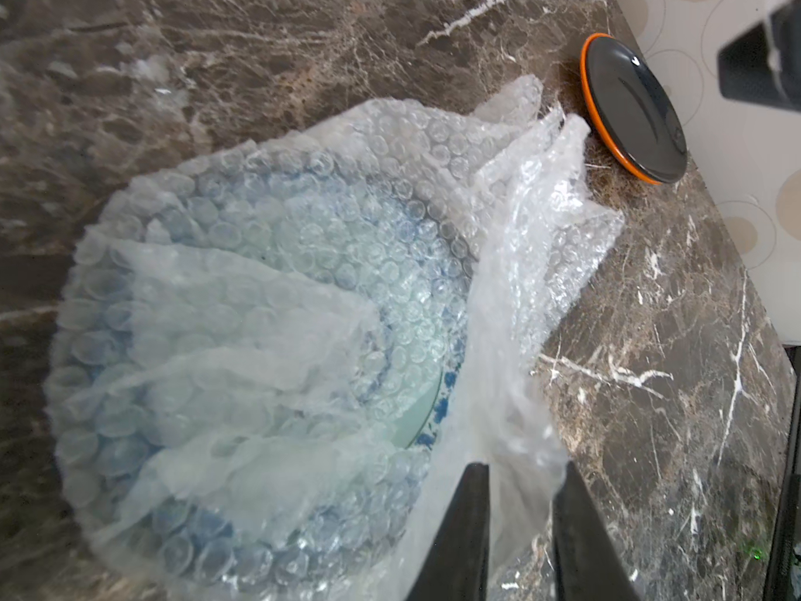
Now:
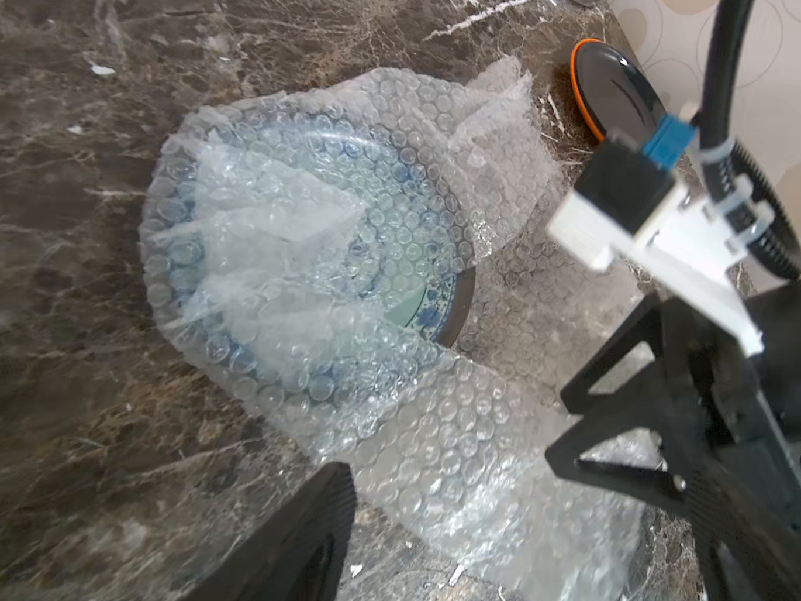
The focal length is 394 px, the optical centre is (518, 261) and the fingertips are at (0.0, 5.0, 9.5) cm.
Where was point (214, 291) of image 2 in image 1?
[165, 474]
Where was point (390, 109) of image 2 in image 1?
[392, 152]
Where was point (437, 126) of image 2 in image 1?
[451, 173]
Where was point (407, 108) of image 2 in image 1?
[415, 152]
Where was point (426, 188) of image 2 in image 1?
[438, 249]
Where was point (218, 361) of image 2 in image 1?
[178, 573]
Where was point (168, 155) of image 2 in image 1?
[86, 265]
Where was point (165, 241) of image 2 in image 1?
[89, 407]
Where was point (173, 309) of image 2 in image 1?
[105, 509]
